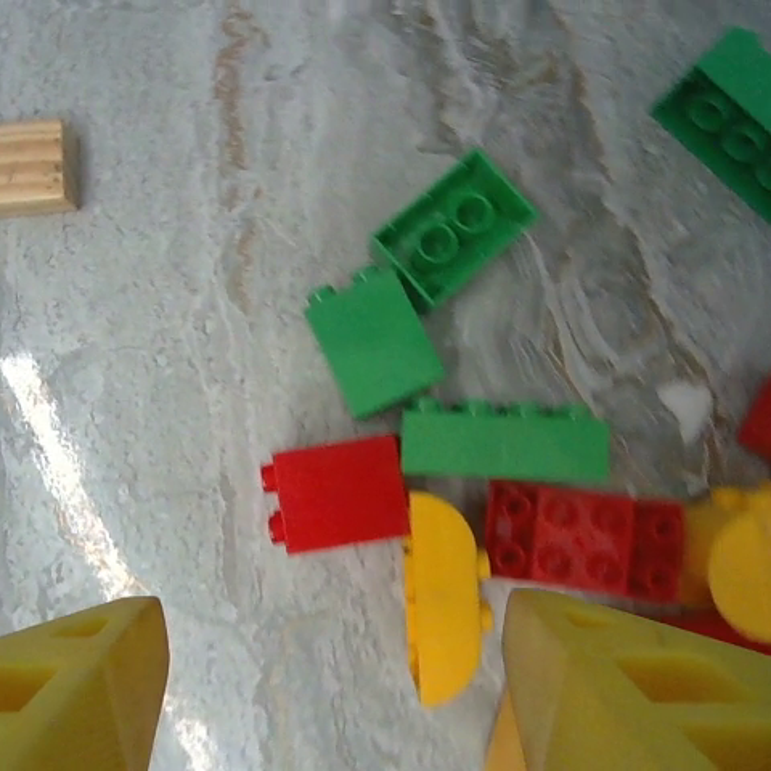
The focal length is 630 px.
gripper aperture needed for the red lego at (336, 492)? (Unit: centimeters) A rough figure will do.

About 4 centimeters.

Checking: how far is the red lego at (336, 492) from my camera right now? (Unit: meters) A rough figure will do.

Close to 0.19 meters.

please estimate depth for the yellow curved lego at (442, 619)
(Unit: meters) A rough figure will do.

Close to 0.19 meters.

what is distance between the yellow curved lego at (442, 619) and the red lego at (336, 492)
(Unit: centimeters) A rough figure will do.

It's about 5 centimeters.

